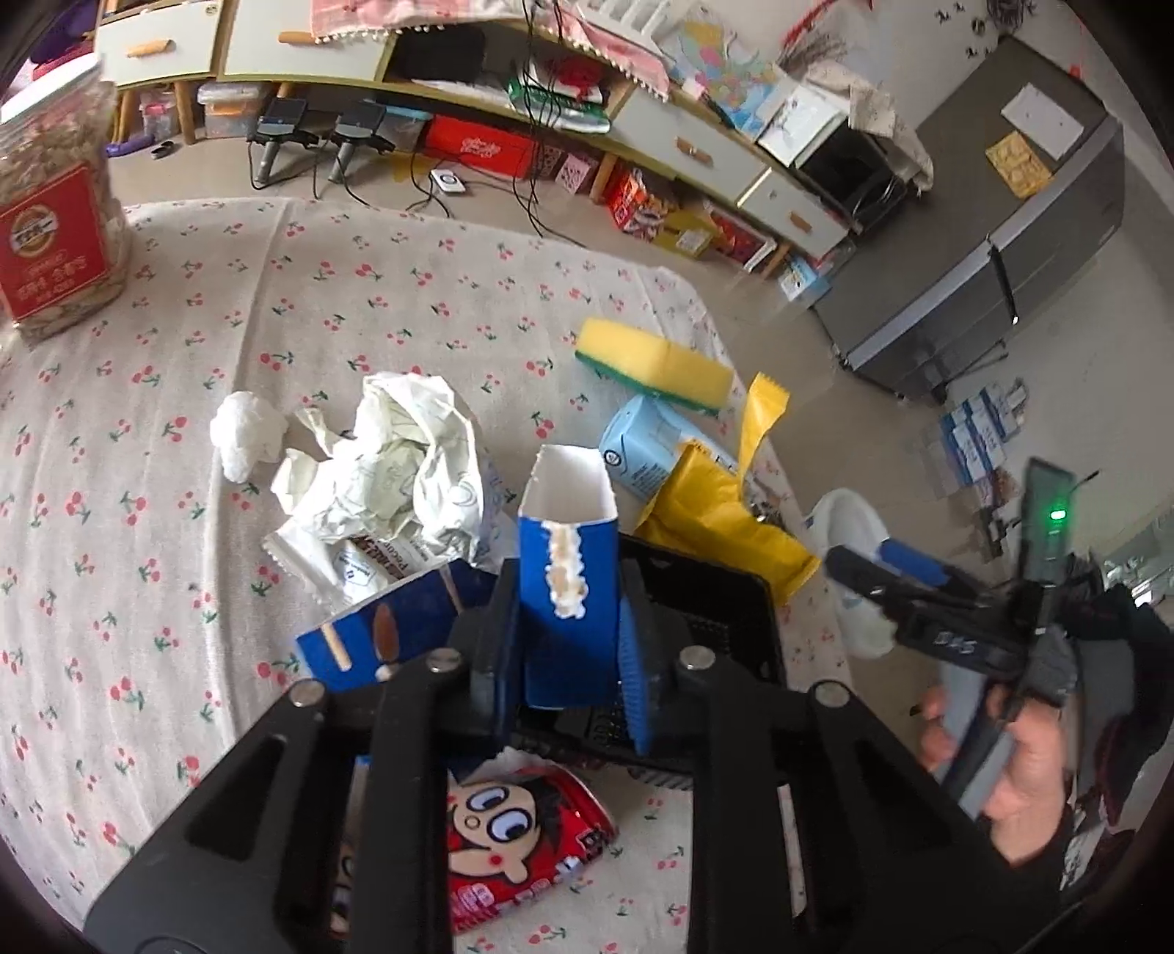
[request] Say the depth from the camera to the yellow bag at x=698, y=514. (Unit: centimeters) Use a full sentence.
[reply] The estimated depth of the yellow bag at x=698, y=514 from the camera is 22.9 cm.
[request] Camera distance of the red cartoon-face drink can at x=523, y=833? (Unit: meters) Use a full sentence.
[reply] From where the picture was taken, the red cartoon-face drink can at x=523, y=833 is about 0.118 m away.
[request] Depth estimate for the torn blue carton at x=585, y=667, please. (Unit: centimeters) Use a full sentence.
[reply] The distance between the lens and the torn blue carton at x=585, y=667 is 10.2 cm.
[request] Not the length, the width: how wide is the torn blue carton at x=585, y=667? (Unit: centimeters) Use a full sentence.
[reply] From the image, the width of the torn blue carton at x=585, y=667 is estimated at 2.2 cm.
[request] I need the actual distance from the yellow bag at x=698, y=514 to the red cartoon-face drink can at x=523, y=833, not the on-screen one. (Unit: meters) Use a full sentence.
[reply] The estimated distance from the red cartoon-face drink can at x=523, y=833 to the yellow bag at x=698, y=514 is 0.173 m.
